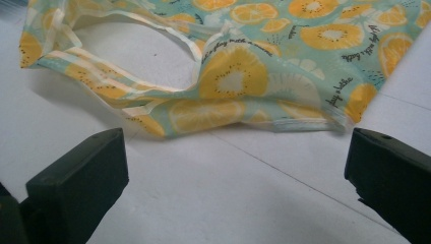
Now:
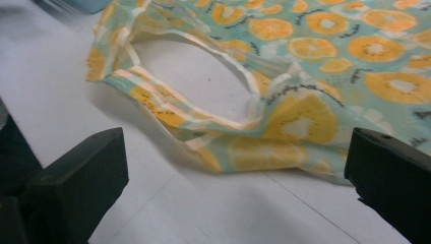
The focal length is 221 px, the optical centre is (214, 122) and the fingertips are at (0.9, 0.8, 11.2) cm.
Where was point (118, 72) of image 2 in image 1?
[51, 53]
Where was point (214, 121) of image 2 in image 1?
[156, 89]
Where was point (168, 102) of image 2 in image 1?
[109, 77]
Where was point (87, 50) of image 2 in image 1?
[19, 36]
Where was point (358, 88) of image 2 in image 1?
[294, 43]
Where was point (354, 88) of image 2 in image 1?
[291, 43]
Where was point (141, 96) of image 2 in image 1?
[78, 73]
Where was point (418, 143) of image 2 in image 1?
[345, 83]
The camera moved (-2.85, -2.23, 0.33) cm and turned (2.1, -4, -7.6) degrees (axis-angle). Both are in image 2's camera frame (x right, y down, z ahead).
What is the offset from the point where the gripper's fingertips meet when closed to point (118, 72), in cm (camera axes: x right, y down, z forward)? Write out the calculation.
Match in image 1: (51, 53)
Lens distortion: small
With the camera's turn undone = (51, 53) rotated by (-2.1, 4, 7.6) degrees = (85, 46)
Shift in x = 85 − 118 = -33 px
Pixels from centre = 85 − 214 = -129 px
Depth = (focal length × move right − pixels from centre × move ahead) ÷ shift = (221 × (-2.85) − (-129) × 0.33) ÷ (-33) = (-629.85 − (-42.57)) ÷ (-33) = -587.28 ÷ (-33) = 17.8 cm
Right of the camera = (x − centre x) × depth ÷ focal length = (118 − 214) × 17.8 ÷ 221 = -7.7 cm
Down from the camera = (y − centre y) × depth ÷ focal length = (72 − 122) × 17.8 ÷ 221 = -4.0 cm
Offset = (right, down, depth) − fingertips = (-7.7, -4.0, 17.8) − (0.9, 0.8, 11.2) = (-8.6, -4.8, 6.6) cm
Between the fingers? no
